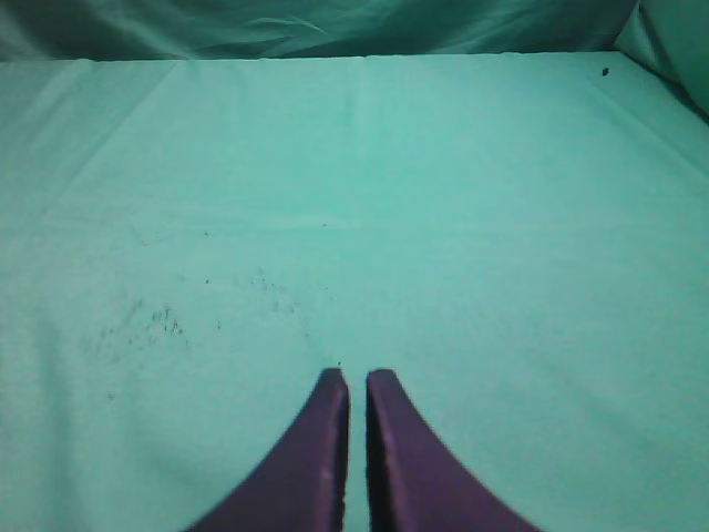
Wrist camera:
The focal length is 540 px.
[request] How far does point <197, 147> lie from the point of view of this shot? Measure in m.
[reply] 0.499 metres
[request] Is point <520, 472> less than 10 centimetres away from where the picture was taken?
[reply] No
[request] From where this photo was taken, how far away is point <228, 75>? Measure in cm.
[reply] 63.7 centimetres
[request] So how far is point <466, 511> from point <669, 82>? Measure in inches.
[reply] 23.4 inches
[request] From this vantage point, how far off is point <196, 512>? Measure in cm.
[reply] 23.7 centimetres
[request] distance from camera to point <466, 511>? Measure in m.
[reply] 0.067 metres
